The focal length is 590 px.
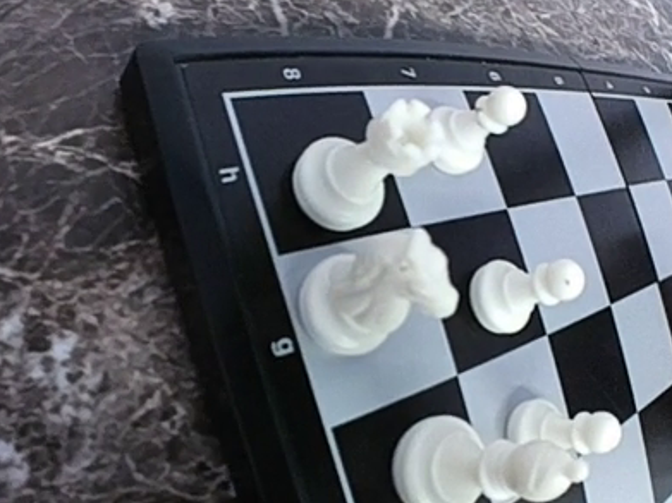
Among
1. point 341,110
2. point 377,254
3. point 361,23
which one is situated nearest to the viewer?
point 377,254

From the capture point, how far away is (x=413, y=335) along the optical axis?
0.12 metres

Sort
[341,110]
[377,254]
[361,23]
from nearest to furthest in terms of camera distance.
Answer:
[377,254] < [341,110] < [361,23]

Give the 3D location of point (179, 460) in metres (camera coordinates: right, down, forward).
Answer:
(-0.029, 0.038, 0.101)

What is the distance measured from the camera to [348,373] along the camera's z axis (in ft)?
0.35

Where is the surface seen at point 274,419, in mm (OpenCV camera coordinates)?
(-11, 29, 98)

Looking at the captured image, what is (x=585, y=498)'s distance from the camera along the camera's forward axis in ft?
0.42

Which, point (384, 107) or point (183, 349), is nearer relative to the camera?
point (183, 349)

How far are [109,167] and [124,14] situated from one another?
3.8 centimetres

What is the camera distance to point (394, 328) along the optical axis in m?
0.11

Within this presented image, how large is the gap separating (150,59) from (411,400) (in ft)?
0.28

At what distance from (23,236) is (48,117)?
0.082 ft

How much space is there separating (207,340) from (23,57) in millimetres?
70

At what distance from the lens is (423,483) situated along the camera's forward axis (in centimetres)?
10.4

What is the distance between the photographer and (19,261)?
0.10 meters

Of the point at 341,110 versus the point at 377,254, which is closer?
the point at 377,254

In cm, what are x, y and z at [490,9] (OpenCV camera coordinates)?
(5.4, -8.5, 19.0)

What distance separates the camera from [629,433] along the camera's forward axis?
144mm

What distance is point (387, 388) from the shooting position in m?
0.11

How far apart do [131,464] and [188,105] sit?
6.8cm

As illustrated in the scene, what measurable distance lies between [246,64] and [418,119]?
39mm

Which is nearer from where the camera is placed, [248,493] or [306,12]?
[248,493]

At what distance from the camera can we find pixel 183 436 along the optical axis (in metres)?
0.10
